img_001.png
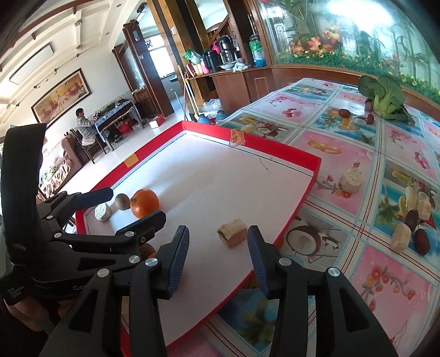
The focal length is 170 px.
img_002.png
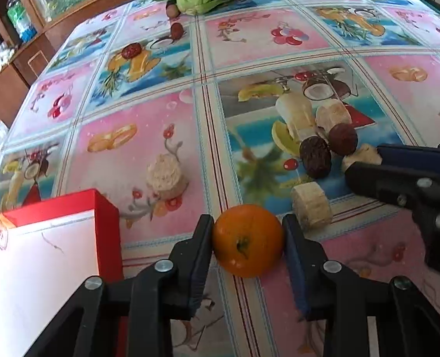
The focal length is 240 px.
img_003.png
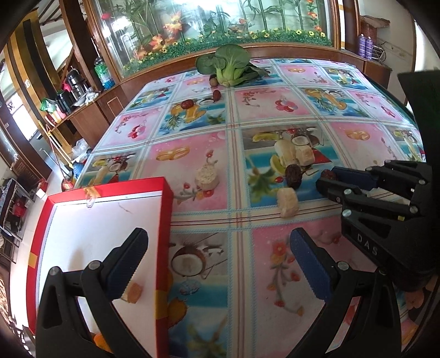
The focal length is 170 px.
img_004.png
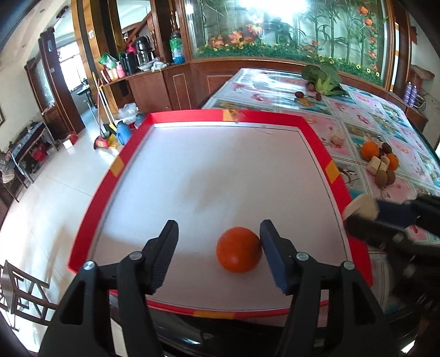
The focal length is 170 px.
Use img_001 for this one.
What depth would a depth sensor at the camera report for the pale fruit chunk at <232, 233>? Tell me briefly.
About 12.9 centimetres from the camera.
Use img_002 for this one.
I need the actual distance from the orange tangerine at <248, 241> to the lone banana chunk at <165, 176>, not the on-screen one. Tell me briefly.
It comes to 6.6 centimetres.
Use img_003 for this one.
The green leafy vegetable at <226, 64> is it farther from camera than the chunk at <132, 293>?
Yes.
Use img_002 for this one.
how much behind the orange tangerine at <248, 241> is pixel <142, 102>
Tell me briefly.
Around 10.6 centimetres, I think.
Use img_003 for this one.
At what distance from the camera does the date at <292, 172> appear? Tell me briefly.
That's 15.7 centimetres.
